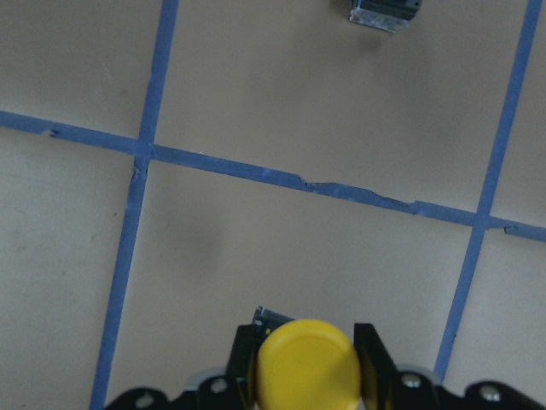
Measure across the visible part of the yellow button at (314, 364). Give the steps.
Real span ~ 3.7 cm
Opposite edges: (258, 364), (358, 364)
Apparent span = 358 - 258 = 100 px
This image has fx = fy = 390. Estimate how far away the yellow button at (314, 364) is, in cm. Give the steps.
Depth = focal length * real span / apparent span = 390 * 3.7 / 100 = 14.4 cm
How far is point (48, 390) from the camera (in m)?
0.27
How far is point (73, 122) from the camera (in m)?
0.25
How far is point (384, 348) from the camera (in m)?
0.14
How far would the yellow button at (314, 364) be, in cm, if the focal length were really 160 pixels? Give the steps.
Depth = focal length * real span / apparent span = 160 * 3.7 / 100 = 5.9 cm
